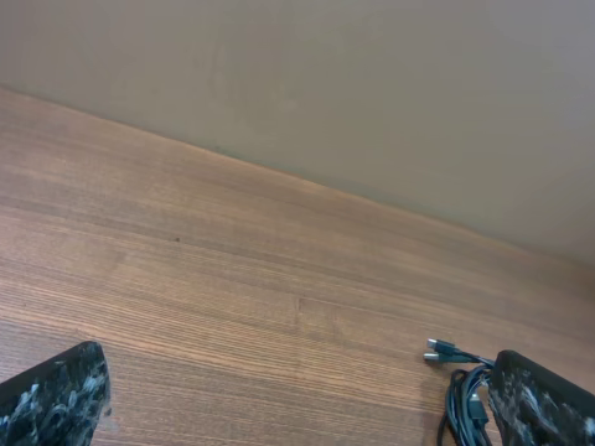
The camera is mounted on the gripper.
Tell me if pixel (x=520, y=388) is nearer to the camera than 52 millimeters.
1: Yes 2: No
2
How far from the camera would you say pixel (x=472, y=102) is?
1: 1081 millimeters 2: 580 millimeters
2
How far into the scene is pixel (x=423, y=214), counting from the camera?
1: 669 millimeters 2: 1095 millimeters
1
